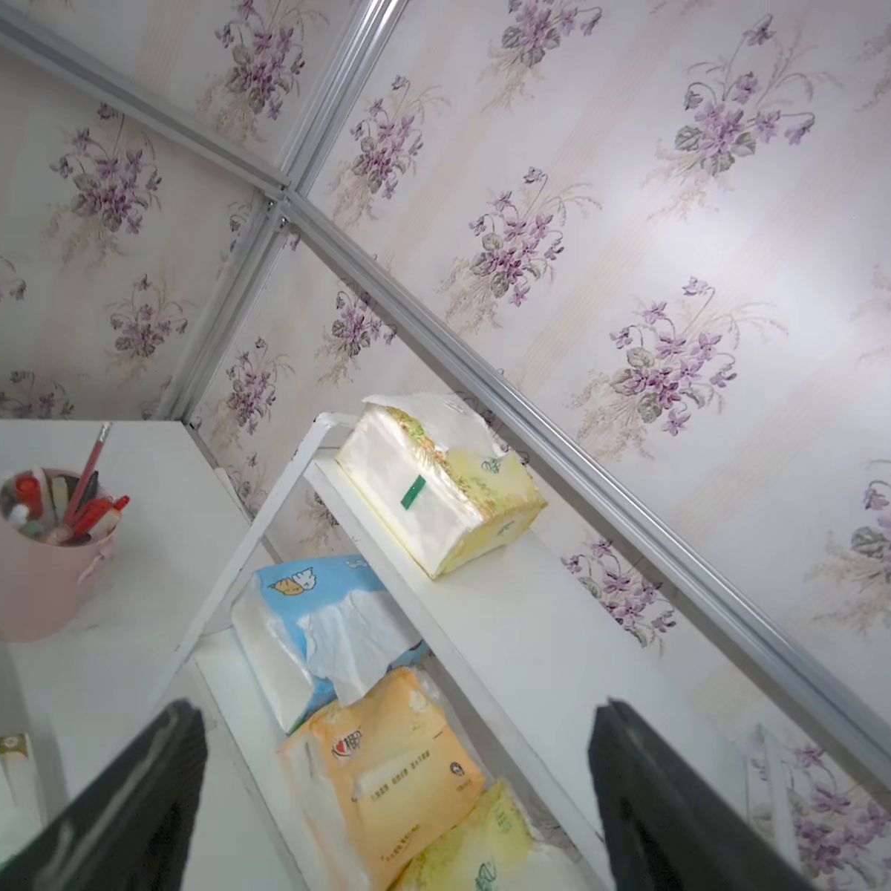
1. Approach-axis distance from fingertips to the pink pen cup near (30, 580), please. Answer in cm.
26.2 centimeters.
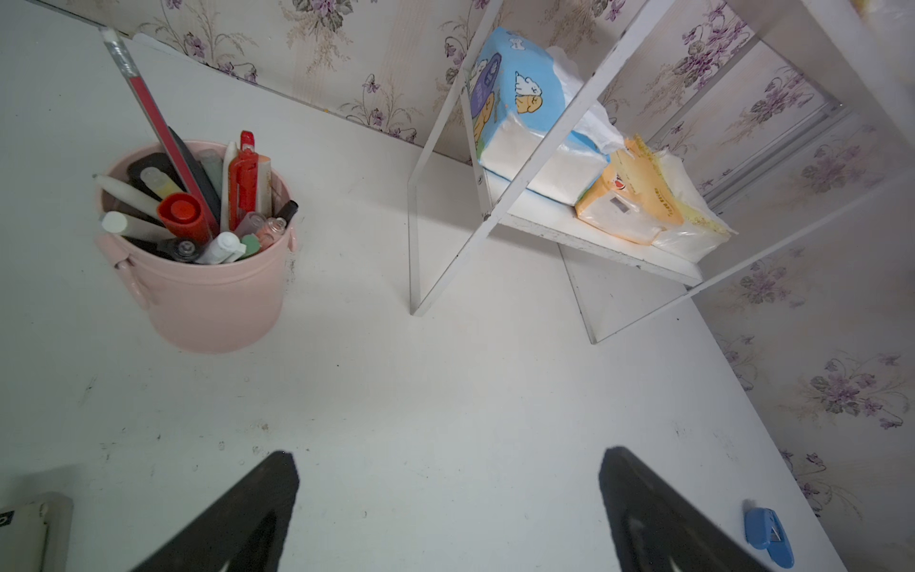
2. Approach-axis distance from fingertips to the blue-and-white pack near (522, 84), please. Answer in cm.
21.4 centimeters.
